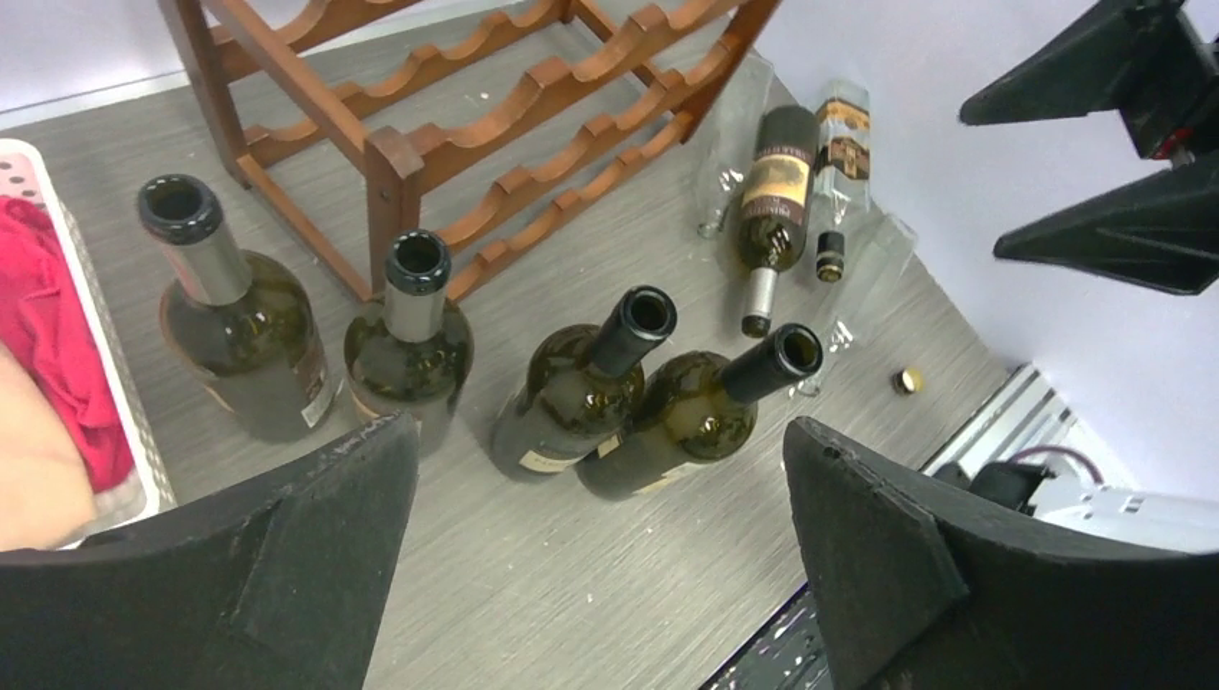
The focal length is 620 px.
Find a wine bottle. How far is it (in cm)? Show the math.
Pixel: (692, 423)
Opposite edges: (657, 370), (739, 448)
Size in the image = sqrt((739 - 657)^2 + (448 - 370)^2) = 113 px
Real size ≈ 7.1 cm
Distance from the camera = focal length * real size / size in the image = 620 * 7.1 / 113 = 39.0 cm
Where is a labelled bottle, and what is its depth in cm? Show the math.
Pixel: (408, 344)
Opposite edges: (357, 316), (471, 362)
Size in the image = sqrt((471 - 357)^2 + (362 - 316)^2) = 123 px
Real size ≈ 6.8 cm
Distance from the camera = focal length * real size / size in the image = 620 * 6.8 / 123 = 34.3 cm
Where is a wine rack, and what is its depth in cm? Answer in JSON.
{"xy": [408, 161], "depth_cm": 31.0}
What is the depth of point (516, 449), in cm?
45.3
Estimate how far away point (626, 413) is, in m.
0.384
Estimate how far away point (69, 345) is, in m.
0.396
